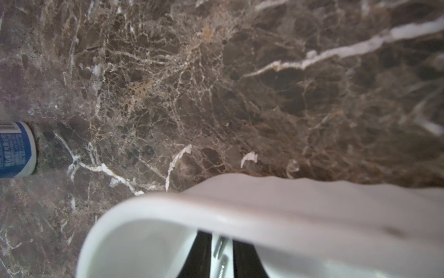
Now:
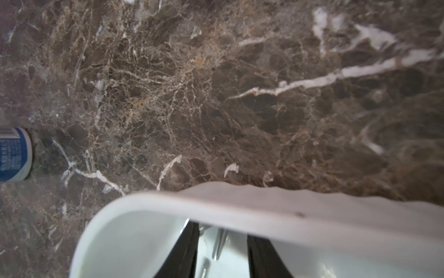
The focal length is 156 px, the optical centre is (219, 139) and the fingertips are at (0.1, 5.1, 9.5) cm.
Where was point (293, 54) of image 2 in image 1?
[325, 15]
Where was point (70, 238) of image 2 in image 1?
[82, 232]
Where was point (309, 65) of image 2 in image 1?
[347, 28]
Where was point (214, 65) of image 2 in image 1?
[225, 38]
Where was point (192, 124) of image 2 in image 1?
[201, 109]
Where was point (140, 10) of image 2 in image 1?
out of view
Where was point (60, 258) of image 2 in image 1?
[74, 251]
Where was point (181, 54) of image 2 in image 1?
[186, 26]
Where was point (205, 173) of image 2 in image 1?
[218, 163]
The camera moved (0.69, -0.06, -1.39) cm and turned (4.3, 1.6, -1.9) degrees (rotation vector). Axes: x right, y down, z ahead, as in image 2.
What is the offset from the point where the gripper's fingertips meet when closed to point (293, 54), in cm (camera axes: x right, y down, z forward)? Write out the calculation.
Match in image 1: (325, 15)
Lens distortion: small
Without the rotation = (325, 15) rotated by (-4.3, -1.6, 1.9) degrees = (317, 38)
Parallax in x = 317 − 293 = 24 px
Pixels from centre = 317 − 219 = 98 px
Depth = (focal length × move right − pixels from centre × move ahead) ÷ parallax = (156 × 0.69 − 98 × (-1.39)) ÷ 24 = (107.64 − (-136.22)) ÷ 24 = 243.86 ÷ 24 = 10.2 cm
Right of the camera ≈ 4.8 cm
Down from the camera ≈ -5.2 cm
From the fingertips = (right, down, depth) − fingertips = (4.8, -5.2, 10.2) − (0.1, 5.1, 9.5) = (4.7, -10.3, 0.7) cm
Between the fingers? no
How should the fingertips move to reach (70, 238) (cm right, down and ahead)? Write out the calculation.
Match in image 1: (82, 232)
Lens distortion: small
Without the rotation = (82, 232) rotated by (-4.3, -1.6, 1.9) degrees = (63, 246)
Parallax in y = 246 − 238 = 8 px, too small to triangulate
Depth ≈ 17.3 cm
Right of the camera ≈ -16.6 cm
Down from the camera ≈ 10.2 cm
From the fingertips = (right, down, depth) − fingertips = (-16.6, 10.2, 17.3) − (0.1, 5.1, 9.5) = (-16.7, 5.1, 7.8) cm
Between the fingers? no
